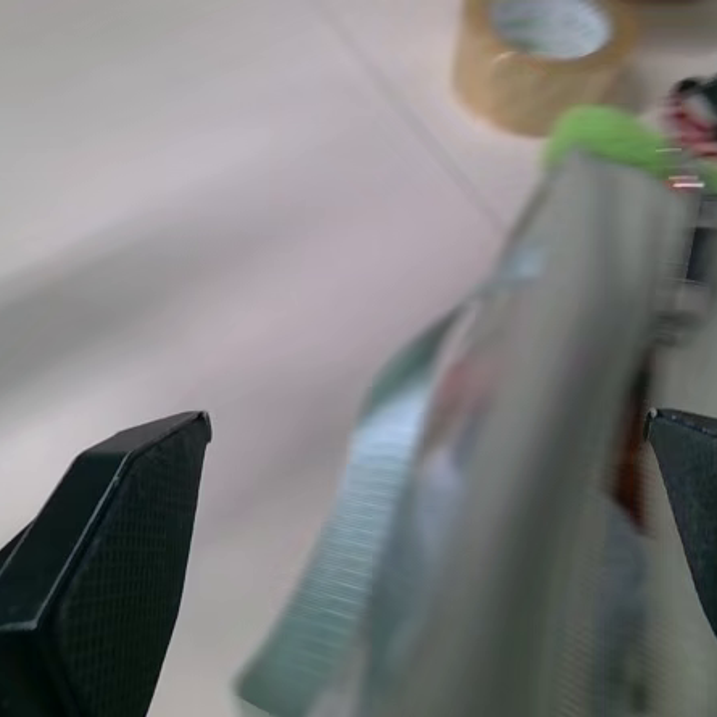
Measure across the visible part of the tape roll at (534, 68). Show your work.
Real size ≈ 9.8 cm
Edge pixels: (455, 68), (622, 68)
Apparent size = 622 − 455 = 167 px
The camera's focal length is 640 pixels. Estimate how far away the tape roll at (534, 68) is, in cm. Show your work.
Depth = focal length × real size ÷ apparent size = 640 × 9.8 ÷ 167 = 37.6 cm
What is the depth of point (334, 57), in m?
0.405
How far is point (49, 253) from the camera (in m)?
0.316
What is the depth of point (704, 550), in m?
0.086
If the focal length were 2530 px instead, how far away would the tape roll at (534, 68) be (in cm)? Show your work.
Depth = focal length × real size ÷ apparent size = 2530 × 9.8 ÷ 167 = 148.5 cm
